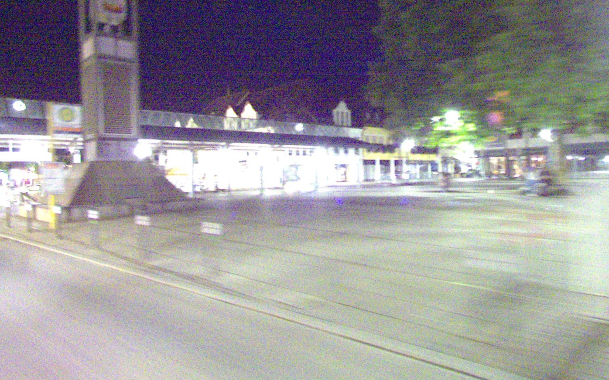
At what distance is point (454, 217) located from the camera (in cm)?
1300

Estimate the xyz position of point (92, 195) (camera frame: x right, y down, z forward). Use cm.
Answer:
(-735, 19, 1552)

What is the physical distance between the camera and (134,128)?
17.6 metres

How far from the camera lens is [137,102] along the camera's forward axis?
17.6 m

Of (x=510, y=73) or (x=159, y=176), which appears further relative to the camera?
(x=159, y=176)

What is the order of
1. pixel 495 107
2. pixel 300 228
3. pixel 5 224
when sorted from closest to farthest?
pixel 300 228 → pixel 5 224 → pixel 495 107

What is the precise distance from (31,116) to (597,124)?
28468 millimetres

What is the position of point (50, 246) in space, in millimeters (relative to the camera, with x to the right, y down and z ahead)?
(-5771, 1238, 10280)

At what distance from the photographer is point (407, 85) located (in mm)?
19015

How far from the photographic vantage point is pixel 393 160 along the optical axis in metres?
60.5

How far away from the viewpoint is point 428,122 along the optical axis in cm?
1937

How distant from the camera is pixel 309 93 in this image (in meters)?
55.0

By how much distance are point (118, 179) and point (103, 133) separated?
6.25ft

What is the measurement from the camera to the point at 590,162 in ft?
145

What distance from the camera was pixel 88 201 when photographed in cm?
1526

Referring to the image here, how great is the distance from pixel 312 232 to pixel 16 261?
596cm

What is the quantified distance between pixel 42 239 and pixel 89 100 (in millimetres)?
7782

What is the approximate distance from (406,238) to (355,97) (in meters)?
54.8

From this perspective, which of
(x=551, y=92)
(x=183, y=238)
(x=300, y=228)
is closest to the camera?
(x=183, y=238)

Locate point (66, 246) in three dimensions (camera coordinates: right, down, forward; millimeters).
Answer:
(-5268, 1207, 9991)

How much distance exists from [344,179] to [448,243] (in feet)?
161

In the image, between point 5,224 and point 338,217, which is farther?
point 5,224

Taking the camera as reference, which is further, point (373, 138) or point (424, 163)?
point (424, 163)
